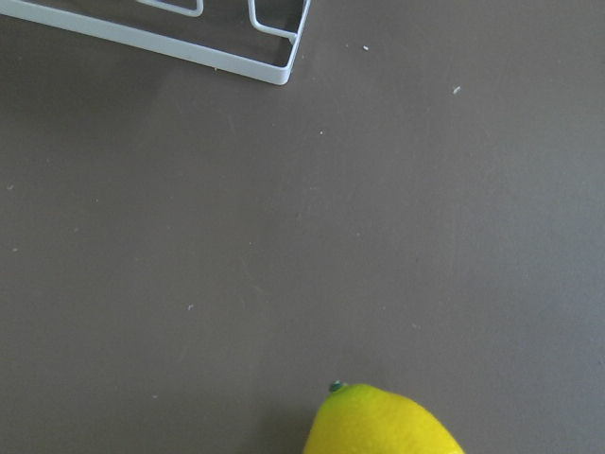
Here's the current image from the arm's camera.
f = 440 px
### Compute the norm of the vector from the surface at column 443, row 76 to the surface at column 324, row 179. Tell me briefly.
Straight line: 4.3 inches.

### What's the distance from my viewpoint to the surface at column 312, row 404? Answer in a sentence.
I'd say 8.3 inches.

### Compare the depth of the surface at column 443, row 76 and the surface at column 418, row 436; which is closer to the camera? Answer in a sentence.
That's the surface at column 418, row 436.

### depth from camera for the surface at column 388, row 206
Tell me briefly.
Somewhere near 9.8 inches.

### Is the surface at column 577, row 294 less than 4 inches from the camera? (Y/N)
N

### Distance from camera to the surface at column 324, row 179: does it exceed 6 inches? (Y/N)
Y

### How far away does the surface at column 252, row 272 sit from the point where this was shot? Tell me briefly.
8.9 inches, roughly.

